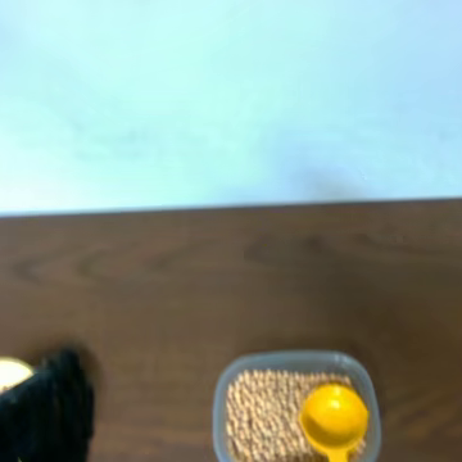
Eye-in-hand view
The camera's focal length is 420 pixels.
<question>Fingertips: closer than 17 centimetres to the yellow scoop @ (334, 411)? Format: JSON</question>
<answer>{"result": false}</answer>
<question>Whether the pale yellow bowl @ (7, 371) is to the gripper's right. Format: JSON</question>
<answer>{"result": false}</answer>
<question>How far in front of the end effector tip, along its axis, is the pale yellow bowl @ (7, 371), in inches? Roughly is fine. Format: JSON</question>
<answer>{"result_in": 10}</answer>
